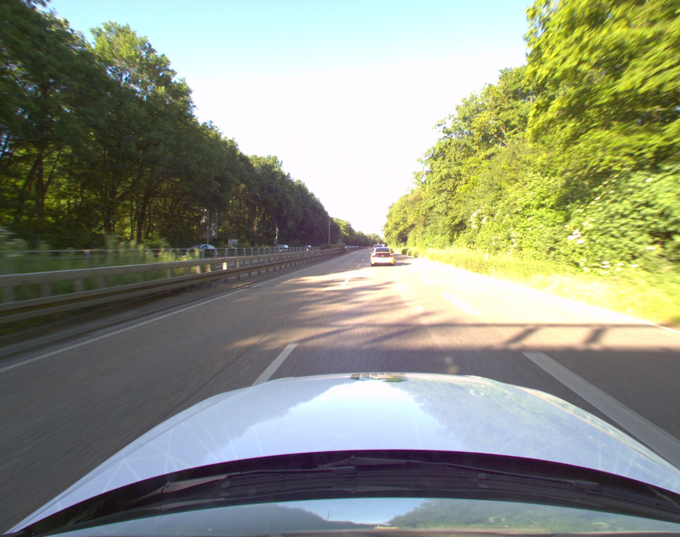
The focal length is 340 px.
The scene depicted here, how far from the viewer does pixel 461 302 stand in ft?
28.7

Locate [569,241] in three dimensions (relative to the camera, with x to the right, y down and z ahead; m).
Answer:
(8.75, -1.00, 11.98)

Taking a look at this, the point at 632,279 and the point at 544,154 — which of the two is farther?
the point at 544,154

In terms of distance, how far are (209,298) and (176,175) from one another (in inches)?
1125

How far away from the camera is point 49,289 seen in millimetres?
7605

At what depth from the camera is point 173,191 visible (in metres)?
41.7

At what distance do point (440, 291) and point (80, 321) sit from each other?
913cm

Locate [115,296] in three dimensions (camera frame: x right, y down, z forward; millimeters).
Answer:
(-4779, 569, 7909)

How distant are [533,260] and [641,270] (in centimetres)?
692

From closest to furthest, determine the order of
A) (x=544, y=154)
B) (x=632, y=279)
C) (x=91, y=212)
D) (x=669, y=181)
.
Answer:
(x=632, y=279)
(x=669, y=181)
(x=544, y=154)
(x=91, y=212)

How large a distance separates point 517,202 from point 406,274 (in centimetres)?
739

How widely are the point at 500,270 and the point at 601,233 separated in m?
4.86

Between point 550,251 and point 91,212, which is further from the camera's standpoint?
point 91,212

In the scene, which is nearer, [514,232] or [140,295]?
[140,295]

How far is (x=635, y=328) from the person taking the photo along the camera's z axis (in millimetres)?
5788

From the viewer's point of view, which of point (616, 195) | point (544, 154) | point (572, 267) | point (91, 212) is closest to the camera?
point (616, 195)

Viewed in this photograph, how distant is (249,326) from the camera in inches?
273

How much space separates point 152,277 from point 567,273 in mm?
13486

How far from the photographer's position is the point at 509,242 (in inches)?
764

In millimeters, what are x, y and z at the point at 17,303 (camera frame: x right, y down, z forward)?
(-5014, 508, 5918)

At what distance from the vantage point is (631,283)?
7.61m

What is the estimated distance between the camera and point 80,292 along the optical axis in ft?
23.2

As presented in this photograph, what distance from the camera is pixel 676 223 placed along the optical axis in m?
7.77
